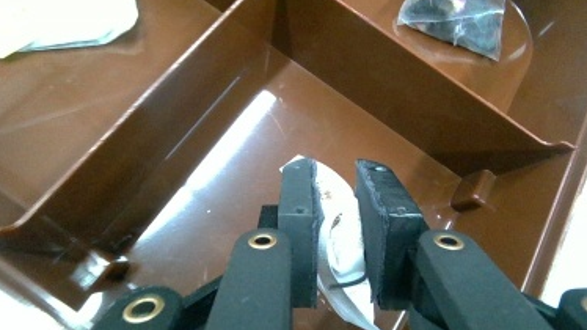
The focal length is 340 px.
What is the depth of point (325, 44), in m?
0.146
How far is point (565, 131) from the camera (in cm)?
12.4
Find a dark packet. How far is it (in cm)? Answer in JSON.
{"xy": [459, 11], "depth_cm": 17.1}
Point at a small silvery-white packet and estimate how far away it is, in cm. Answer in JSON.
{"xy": [347, 300], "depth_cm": 8.9}
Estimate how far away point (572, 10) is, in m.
0.170
